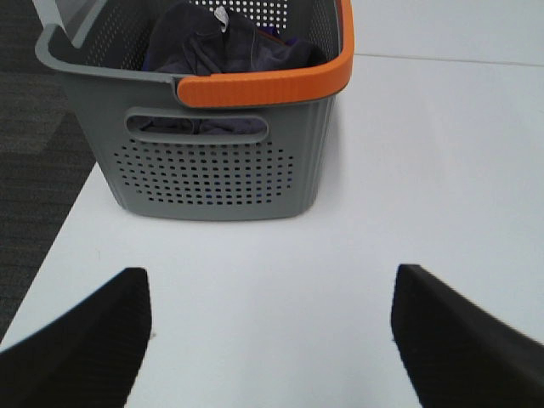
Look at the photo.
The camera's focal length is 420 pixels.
Locate the grey basket and estimate the distance from the camera (mm). (Use can't see it if it's out of view.)
x=212, y=174, 401 millimeters
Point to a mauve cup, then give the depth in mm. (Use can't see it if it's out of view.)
can't see it
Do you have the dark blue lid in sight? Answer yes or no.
No
